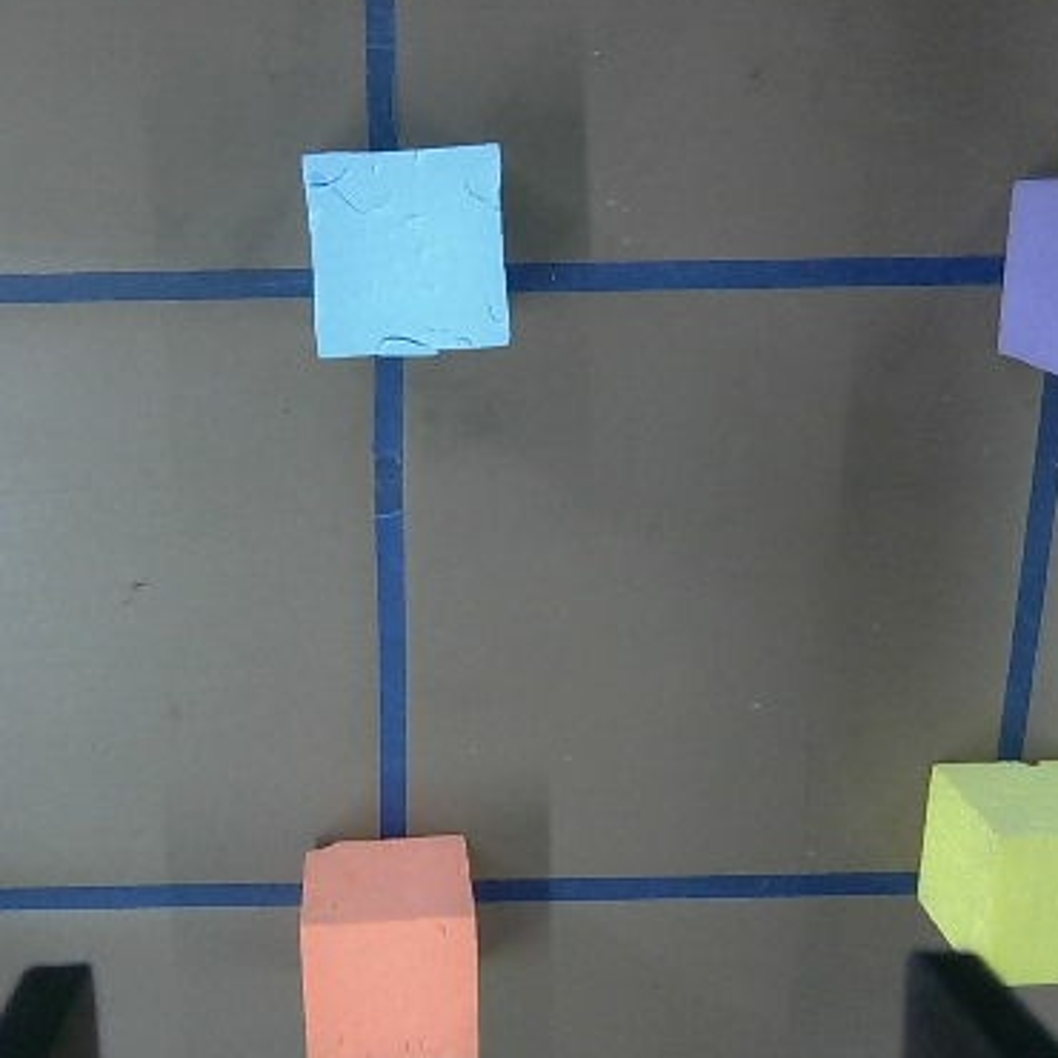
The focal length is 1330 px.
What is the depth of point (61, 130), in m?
0.444
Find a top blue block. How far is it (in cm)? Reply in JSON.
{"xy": [404, 224], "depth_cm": 39.5}
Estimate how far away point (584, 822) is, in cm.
51.5
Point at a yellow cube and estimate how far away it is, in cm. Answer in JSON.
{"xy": [1047, 864], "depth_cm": 45.4}
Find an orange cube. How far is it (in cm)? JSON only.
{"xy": [384, 907], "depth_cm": 46.7}
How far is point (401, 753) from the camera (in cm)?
50.7
